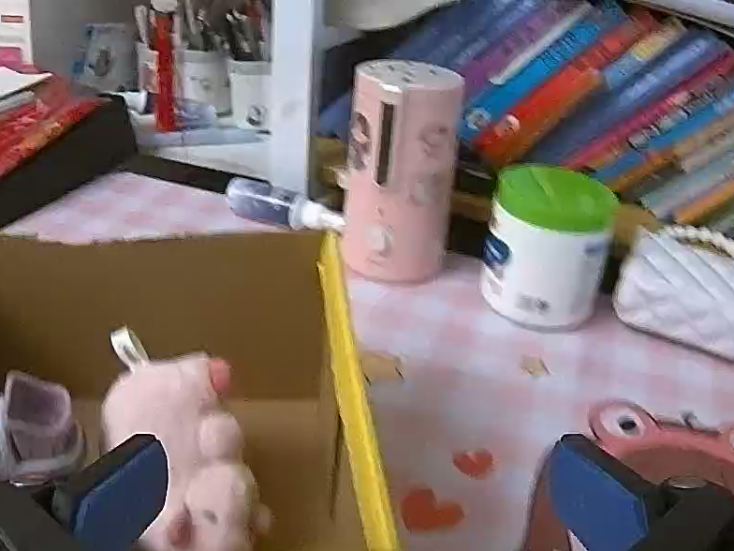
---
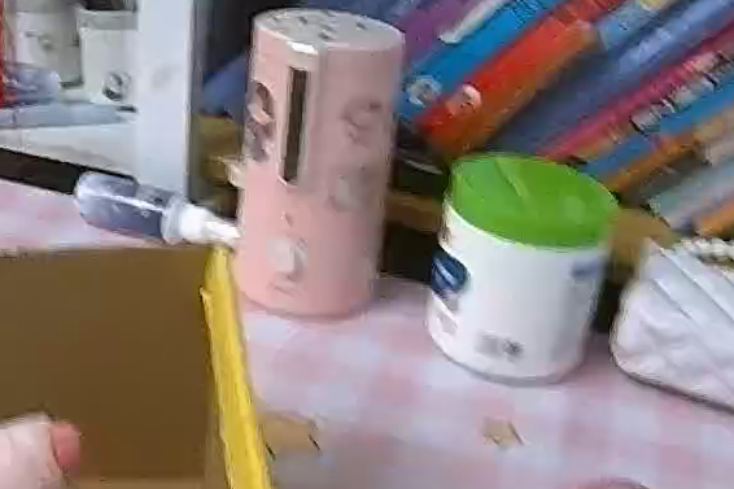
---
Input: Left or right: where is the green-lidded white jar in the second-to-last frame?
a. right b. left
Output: a
